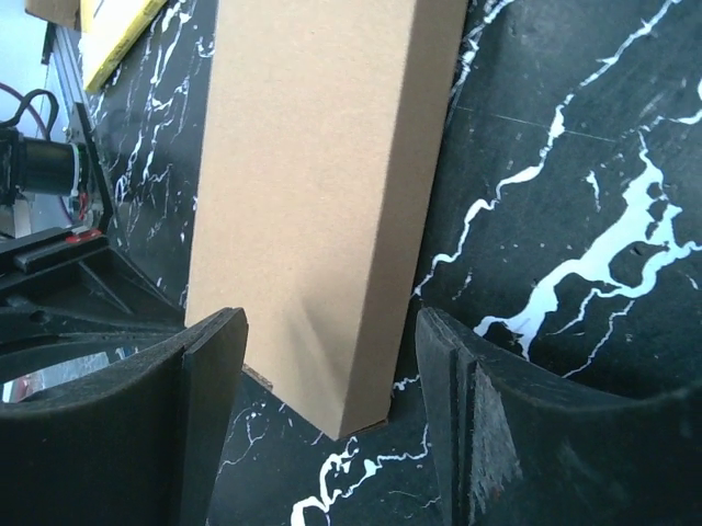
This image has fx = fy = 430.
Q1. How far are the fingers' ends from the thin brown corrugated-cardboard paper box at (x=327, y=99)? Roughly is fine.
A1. 0.08 meters in a straight line.

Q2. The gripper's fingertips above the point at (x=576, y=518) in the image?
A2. Yes.

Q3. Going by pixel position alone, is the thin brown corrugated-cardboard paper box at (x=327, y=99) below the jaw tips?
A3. No.

